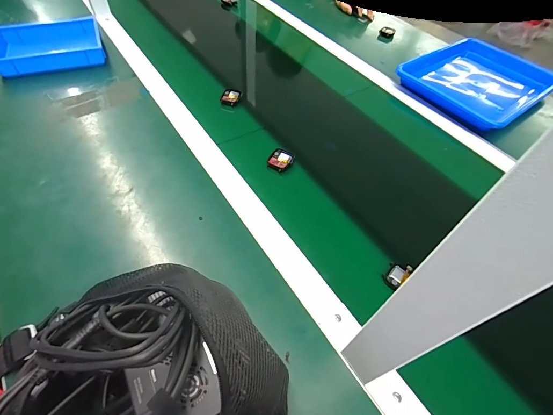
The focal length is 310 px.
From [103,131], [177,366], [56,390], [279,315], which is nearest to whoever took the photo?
[177,366]

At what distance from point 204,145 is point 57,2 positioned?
103.2 cm

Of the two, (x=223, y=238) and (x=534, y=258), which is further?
(x=223, y=238)

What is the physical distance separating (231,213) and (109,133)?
0.28 m

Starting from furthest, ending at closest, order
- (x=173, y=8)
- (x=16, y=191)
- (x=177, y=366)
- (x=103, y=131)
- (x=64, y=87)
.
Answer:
(x=173, y=8), (x=64, y=87), (x=103, y=131), (x=16, y=191), (x=177, y=366)

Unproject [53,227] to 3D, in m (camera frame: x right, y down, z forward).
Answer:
(-0.296, 0.027, 0.413)

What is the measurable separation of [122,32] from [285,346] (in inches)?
31.81

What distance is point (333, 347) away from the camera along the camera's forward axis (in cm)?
34.5

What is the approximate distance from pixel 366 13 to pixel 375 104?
44.0 cm

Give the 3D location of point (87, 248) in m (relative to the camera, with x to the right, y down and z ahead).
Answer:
(-0.243, 0.052, 0.399)

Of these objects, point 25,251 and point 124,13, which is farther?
point 124,13

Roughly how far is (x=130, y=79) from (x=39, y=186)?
0.29 meters

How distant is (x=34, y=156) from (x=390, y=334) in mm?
563

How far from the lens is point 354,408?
1.048 ft

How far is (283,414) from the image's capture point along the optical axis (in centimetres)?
28.1

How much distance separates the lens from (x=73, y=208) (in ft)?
1.43

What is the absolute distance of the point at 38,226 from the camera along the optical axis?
41.4 cm

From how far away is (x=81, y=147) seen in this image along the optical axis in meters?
0.51

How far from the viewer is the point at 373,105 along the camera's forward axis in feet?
2.08

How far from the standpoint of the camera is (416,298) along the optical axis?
7.82 inches

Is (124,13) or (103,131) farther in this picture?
(124,13)

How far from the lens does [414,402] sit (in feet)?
1.04

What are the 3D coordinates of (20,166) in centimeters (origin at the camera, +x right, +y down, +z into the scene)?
(-39.4, -6.2, 47.7)
